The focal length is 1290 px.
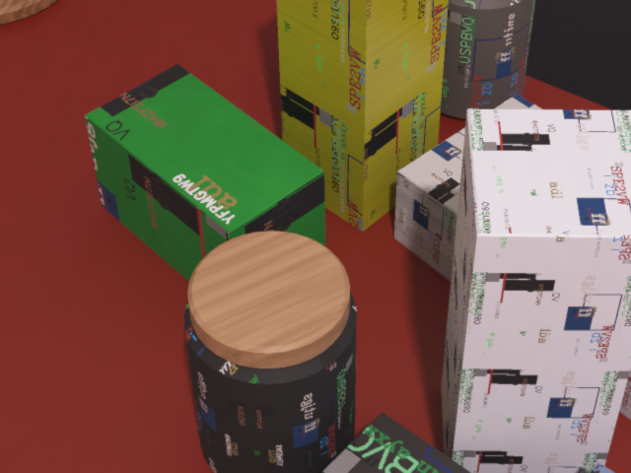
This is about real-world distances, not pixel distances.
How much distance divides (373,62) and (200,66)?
22.8 cm

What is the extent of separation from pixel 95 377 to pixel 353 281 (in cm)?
15.7

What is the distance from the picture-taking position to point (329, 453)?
632mm

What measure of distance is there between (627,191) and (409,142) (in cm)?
25.9

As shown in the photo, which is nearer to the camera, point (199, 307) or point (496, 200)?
point (496, 200)

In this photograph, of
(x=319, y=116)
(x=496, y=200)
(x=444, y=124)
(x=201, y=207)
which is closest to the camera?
(x=496, y=200)

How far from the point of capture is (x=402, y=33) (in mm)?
694

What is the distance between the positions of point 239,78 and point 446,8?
20.4cm

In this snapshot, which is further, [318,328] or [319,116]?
[319,116]

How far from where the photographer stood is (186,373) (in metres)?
0.703

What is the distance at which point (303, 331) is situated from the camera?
569mm

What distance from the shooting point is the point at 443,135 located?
834 millimetres

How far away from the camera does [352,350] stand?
600mm

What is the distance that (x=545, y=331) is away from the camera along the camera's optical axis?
1.774 feet

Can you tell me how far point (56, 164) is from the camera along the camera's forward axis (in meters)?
0.820

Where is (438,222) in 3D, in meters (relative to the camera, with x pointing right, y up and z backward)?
(0.069, 0.008, -0.724)

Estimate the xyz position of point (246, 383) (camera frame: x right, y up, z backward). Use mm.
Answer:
(-31, -66, -576)

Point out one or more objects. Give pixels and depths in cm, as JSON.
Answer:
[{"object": "jar", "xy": [272, 354], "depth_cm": 56.4}]
